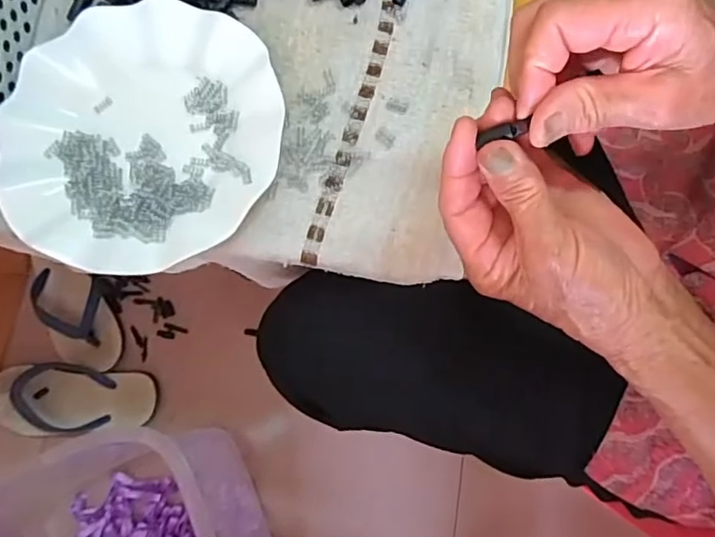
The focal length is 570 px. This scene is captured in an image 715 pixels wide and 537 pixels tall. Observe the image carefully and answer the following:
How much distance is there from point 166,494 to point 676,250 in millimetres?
737

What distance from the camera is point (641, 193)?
41.8cm

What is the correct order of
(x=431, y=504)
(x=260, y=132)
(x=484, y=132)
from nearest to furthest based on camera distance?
(x=484, y=132), (x=260, y=132), (x=431, y=504)

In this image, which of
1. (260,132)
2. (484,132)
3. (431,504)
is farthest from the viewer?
(431,504)

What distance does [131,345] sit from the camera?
2.923 ft

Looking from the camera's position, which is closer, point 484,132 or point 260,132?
point 484,132

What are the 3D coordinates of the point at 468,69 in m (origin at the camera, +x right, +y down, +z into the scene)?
(0.077, -0.139, 0.381)

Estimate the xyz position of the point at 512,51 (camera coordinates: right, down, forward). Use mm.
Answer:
(71, -100, 248)

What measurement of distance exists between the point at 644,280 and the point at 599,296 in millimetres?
26

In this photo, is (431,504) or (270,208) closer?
(270,208)

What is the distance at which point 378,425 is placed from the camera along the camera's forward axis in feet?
1.437

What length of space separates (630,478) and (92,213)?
1.294 ft

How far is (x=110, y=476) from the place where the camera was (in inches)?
33.70

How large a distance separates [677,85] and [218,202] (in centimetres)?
27.5

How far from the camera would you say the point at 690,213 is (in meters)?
0.408

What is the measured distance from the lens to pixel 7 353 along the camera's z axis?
3.019 feet

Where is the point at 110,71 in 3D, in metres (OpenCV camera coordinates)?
(-0.169, -0.139, 0.410)

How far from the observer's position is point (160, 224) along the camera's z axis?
0.385 m

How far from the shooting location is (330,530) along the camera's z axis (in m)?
0.842

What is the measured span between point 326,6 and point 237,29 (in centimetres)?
6.7

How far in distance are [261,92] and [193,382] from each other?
23.81 inches

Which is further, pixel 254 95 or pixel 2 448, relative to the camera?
pixel 2 448

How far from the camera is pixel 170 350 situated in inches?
35.18
